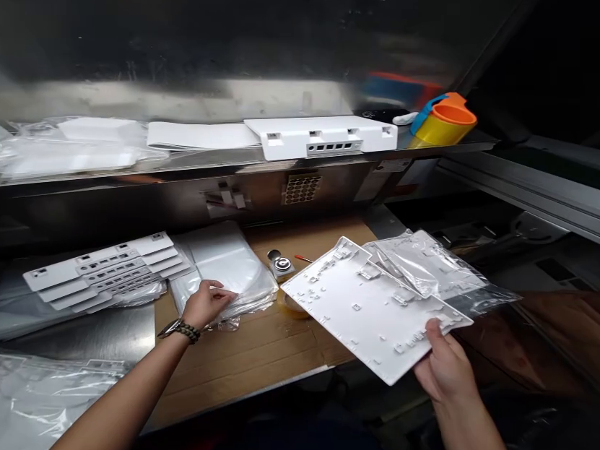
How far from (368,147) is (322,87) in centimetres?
16.8

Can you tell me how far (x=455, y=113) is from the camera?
0.41 metres

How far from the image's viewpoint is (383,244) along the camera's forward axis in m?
0.61

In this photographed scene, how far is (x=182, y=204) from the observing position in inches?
25.41

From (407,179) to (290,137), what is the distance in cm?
77.1

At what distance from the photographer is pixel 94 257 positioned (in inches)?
16.77

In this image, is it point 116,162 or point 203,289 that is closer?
point 116,162

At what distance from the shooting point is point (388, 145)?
0.38m

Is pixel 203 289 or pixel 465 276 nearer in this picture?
pixel 203 289

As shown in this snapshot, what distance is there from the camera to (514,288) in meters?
1.00

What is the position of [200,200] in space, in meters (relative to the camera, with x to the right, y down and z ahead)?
(-0.287, -0.093, 0.653)

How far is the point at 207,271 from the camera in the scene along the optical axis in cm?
55.8

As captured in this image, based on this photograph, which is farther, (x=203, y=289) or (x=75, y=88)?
(x=203, y=289)

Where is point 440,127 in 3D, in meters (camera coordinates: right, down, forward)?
(0.249, -0.228, 0.408)

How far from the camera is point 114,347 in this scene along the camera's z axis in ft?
1.54

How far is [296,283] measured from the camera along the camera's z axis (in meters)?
0.38

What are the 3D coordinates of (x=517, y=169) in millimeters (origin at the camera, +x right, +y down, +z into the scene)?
(582, -196, 614)

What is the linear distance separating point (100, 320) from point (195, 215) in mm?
387

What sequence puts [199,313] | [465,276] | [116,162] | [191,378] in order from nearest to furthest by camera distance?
[116,162], [199,313], [191,378], [465,276]

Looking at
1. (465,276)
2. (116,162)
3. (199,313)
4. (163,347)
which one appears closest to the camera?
(116,162)

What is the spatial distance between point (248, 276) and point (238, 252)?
3.59 inches

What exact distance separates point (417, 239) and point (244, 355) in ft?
1.90

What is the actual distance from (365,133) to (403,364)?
451 mm
